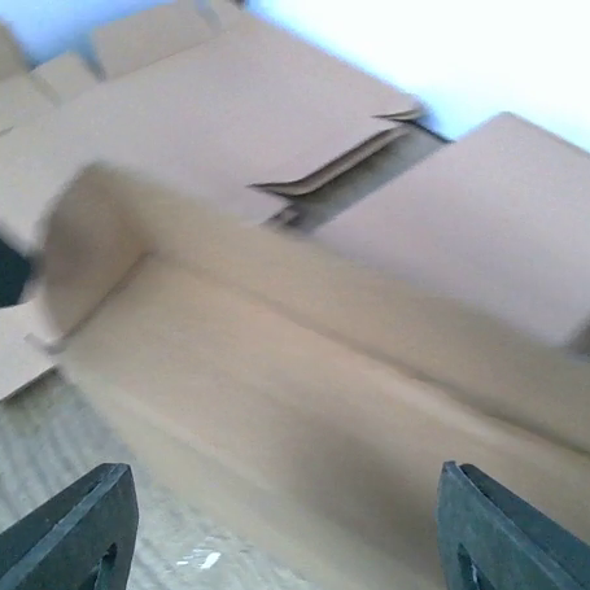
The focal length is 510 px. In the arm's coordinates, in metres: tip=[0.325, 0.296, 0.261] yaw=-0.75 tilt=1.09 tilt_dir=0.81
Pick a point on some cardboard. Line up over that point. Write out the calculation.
Cardboard: at (510, 223)
Going straight down, the gripper lands: below the picture
Gap right in the picture ~ 0.179 m
Gap up in the picture ~ 0.267 m
Picture right, in the arm's axes = (cos(yaw), sin(yaw)) = (cos(-0.75), sin(-0.75)) = (0.732, -0.682)
Picture up, in the arm's axes = (-sin(yaw), cos(yaw)) = (0.682, 0.732)
Move = gap right * picture right + gap up * picture up = 0.179 * (0.732, -0.682) + 0.267 * (0.682, 0.732) = (0.313, 0.073) m
Target = tip + move = (0.325, 0.296) + (0.313, 0.073) = (0.638, 0.369) m
Length of the move = sqrt(0.313**2 + 0.073**2) = 0.321 m
Lined up before moving (within 0.02 m)? 0.321 >= 0.02, so no
